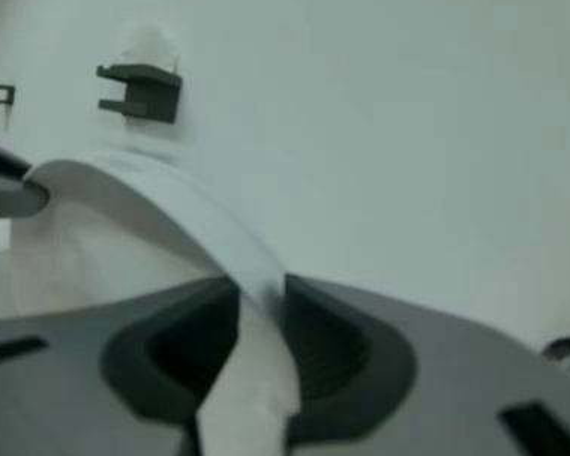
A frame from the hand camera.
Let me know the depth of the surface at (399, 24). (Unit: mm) About 250 millimeters
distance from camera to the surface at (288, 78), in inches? About 12.4 inches
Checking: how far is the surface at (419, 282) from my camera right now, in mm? About 394 millimeters
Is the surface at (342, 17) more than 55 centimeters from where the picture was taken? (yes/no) No
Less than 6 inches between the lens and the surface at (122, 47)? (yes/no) No
